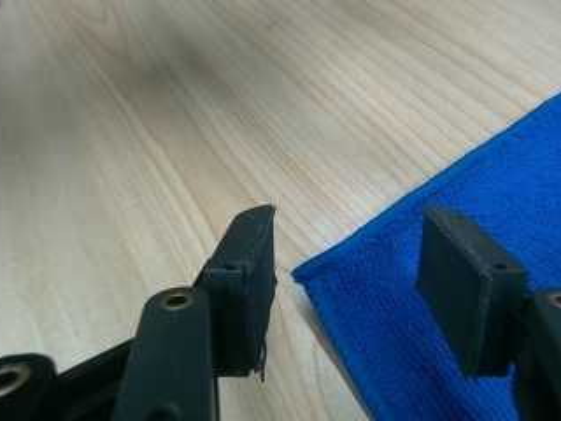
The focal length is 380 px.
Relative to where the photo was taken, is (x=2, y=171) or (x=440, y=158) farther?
(x=2, y=171)

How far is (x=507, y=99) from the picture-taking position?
0.154 meters

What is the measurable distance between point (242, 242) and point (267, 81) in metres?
0.120

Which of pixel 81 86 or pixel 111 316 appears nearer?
pixel 111 316

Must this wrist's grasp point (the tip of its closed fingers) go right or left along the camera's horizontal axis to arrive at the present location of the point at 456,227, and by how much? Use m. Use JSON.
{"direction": "right", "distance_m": 0.019}

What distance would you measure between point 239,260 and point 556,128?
5.54 inches

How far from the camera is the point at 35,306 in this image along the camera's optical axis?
0.458 feet

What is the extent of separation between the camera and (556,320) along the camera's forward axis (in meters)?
0.056

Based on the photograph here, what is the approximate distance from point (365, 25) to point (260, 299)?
16.6 centimetres

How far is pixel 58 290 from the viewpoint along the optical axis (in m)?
0.141

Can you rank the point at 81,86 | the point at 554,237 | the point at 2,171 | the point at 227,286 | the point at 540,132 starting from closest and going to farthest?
the point at 227,286
the point at 554,237
the point at 540,132
the point at 2,171
the point at 81,86

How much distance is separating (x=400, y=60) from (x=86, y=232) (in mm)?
154

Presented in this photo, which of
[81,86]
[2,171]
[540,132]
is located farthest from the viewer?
[81,86]

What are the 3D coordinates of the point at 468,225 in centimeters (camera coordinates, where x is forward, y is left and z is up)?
(8.1, -4.2, -0.3)

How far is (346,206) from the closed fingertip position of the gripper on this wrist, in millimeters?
31

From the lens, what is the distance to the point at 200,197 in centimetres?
15.2

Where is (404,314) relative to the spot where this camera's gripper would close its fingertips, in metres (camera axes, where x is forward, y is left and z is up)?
(0.005, -0.019, -0.026)

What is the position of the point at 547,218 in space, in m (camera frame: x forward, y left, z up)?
(0.124, -0.093, -0.003)

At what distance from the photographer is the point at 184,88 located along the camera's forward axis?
18.6 cm

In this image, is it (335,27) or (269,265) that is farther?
(335,27)

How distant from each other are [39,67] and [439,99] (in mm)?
202

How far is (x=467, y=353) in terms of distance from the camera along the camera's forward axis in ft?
0.232

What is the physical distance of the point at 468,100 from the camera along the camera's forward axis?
0.157 meters

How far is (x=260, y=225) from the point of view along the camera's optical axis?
3.52 inches

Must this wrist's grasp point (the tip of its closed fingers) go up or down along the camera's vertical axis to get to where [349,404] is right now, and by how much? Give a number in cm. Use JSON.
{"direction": "down", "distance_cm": 4.9}

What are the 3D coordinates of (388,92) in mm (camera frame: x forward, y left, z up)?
(166, -48, 53)
